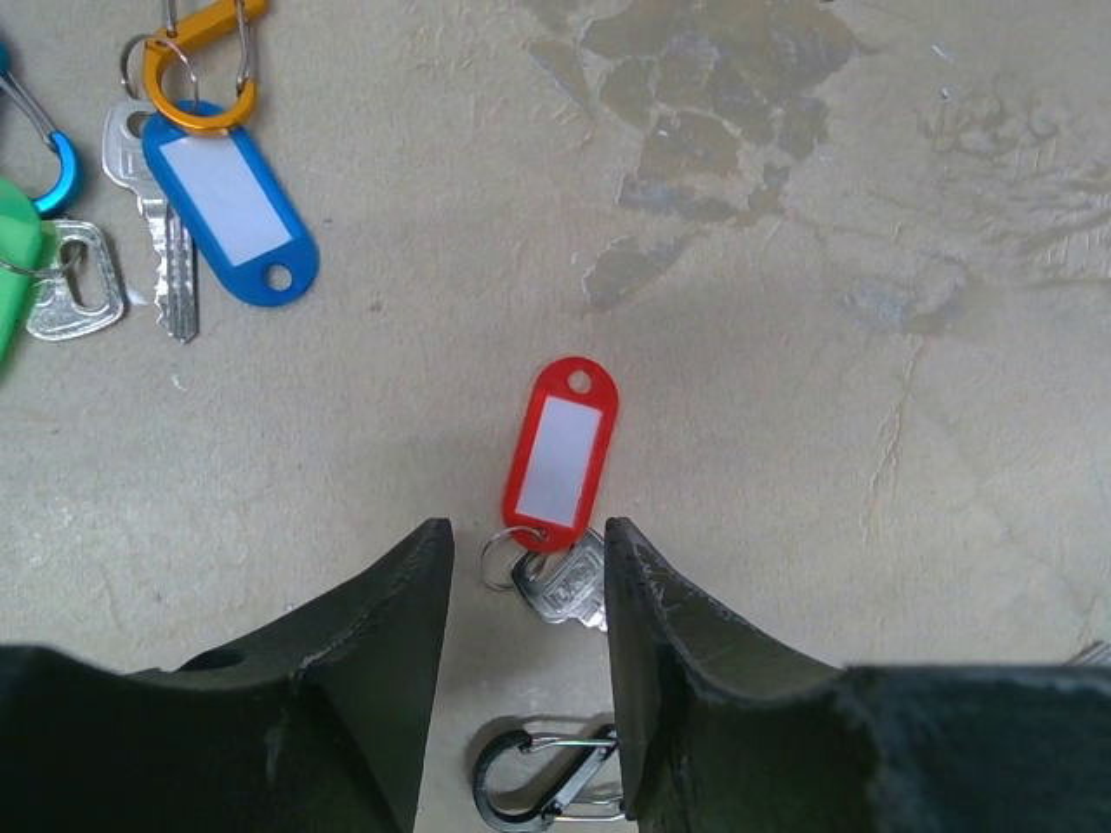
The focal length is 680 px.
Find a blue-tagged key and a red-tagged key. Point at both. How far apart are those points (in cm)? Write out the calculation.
Blue-tagged key: at (217, 181), depth: about 14.9 cm
Red-tagged key: at (552, 481), depth: about 16.7 cm
Offset in the image plane: about 10.1 cm
Depth offset = 16.7 - 14.9 = 1.8 cm
Straight-line distance = sqrt(offset in the image plane^2 + depth offset^2) = sqrt(10.1^2 + 1.8^2) = 10.3 cm
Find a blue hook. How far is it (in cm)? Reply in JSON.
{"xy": [59, 198], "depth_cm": 13.9}
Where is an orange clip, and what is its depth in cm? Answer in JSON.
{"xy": [214, 30], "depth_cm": 15.0}
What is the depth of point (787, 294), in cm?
18.8
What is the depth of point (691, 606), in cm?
9.4
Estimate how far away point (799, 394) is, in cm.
18.7
